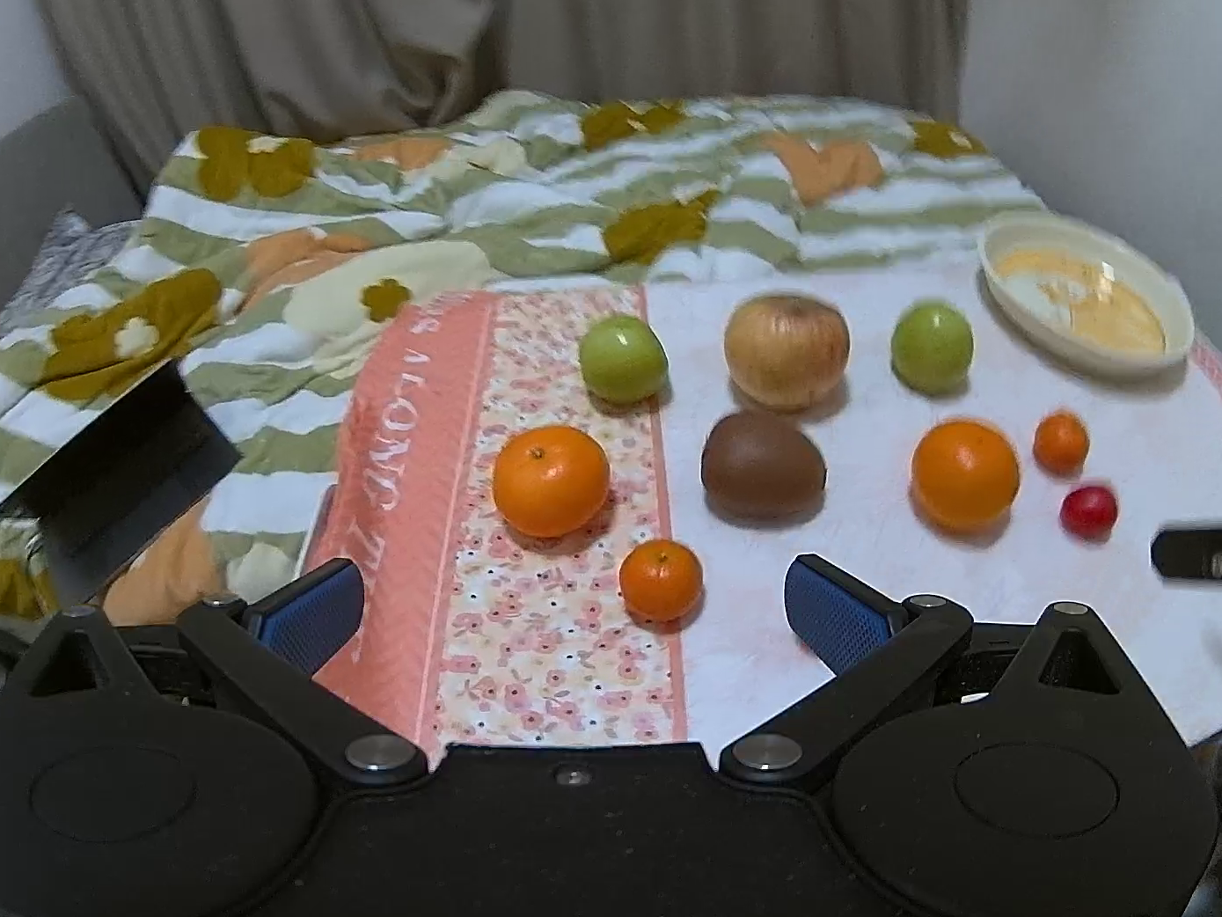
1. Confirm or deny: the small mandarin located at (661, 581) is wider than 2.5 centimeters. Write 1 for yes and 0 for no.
1
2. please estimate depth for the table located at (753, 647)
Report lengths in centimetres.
Approximately 27 centimeters.
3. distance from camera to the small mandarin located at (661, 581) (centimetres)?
Its depth is about 28 centimeters.
